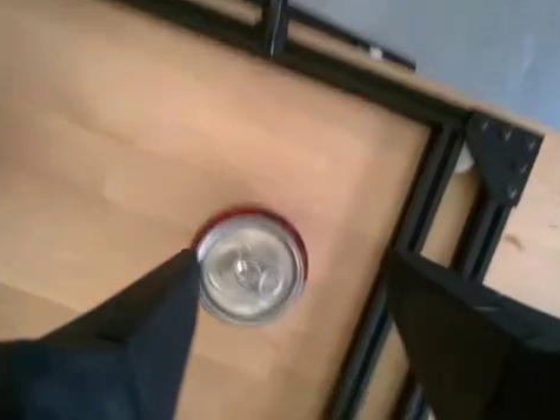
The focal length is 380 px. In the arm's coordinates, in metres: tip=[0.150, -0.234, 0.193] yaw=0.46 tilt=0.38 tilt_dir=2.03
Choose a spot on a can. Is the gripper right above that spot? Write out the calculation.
Can: pixel (250, 264)
Going straight down, the gripper lands at: (275, 247)
Offset right in the image: about -0.014 m
Offset up in the image: about -0.010 m
Image right, in the arm's axes = (cos(yaw), sin(yaw)) = (cos(0.46), sin(0.46)) = (0.896, 0.444)
Image up, in the arm's axes = (-sin(yaw), cos(yaw)) = (-0.444, 0.896)
Move = offset right * image right + offset up * image up = -0.014 * (0.896, 0.444) + (-0.010) * (-0.444, 0.896) = (-0.008, -0.015) m
Target = tip + move = (0.150, -0.234) + (-0.008, -0.015) = (0.142, -0.249) m
Length of the move = sqrt((-0.008)^2 + (-0.015)^2) = 0.017 m
Lined up (within 0.02 m)? 0.017 < 0.02, so yes
